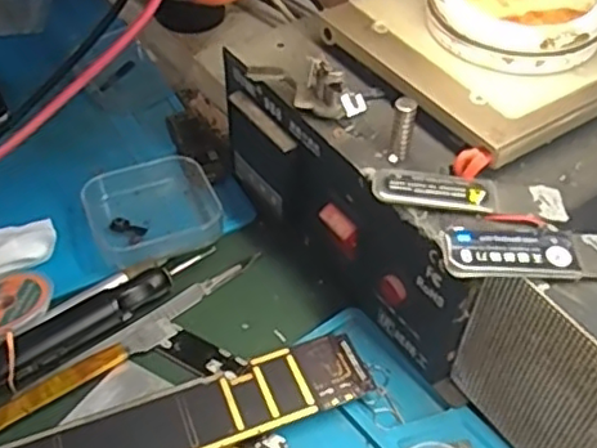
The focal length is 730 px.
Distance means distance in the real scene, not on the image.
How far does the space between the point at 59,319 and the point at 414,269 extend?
15.8 cm

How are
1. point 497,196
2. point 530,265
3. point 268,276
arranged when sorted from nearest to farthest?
point 530,265 → point 497,196 → point 268,276

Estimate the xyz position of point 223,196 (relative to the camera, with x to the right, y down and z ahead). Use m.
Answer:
(-0.042, -0.015, 0.405)

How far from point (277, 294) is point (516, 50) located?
153mm

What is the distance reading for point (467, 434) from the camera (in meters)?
0.294

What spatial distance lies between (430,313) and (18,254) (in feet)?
0.657

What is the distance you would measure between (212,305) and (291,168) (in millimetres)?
77

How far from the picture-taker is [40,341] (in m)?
0.316

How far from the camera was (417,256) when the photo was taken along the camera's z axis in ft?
0.897

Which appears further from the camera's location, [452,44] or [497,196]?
[452,44]

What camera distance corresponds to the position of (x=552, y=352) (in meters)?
0.246

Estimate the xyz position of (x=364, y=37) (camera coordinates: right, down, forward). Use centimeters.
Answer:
(2.9, -8.0, 31.8)

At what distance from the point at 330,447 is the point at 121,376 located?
3.82 inches

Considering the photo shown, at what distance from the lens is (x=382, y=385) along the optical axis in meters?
0.314

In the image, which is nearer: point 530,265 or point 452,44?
point 530,265

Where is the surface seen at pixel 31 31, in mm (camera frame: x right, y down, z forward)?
(-181, -130, 497)

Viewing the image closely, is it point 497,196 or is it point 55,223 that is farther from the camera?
point 55,223

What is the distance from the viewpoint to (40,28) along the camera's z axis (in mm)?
500

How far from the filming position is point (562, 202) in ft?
0.891

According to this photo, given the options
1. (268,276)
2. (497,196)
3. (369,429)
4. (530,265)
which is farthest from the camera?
(268,276)

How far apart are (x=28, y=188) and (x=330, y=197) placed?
0.579ft

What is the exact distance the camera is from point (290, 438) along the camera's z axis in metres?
0.294

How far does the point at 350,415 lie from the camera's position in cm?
30.2
